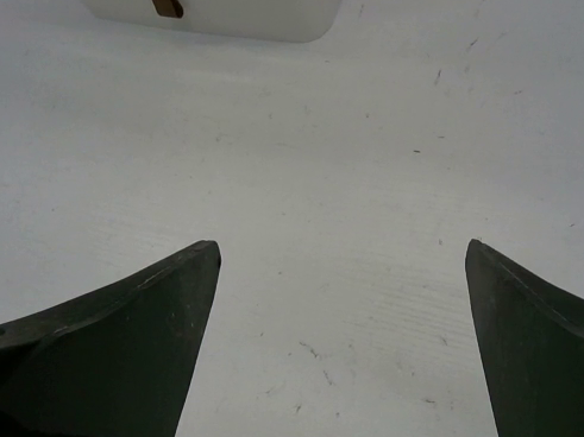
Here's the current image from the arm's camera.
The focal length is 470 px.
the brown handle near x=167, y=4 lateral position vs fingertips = 16.3 centimeters left.
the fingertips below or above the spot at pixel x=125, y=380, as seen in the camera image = Above.
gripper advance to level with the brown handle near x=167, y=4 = 29.9 centimeters.
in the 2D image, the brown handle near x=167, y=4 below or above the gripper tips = Above.
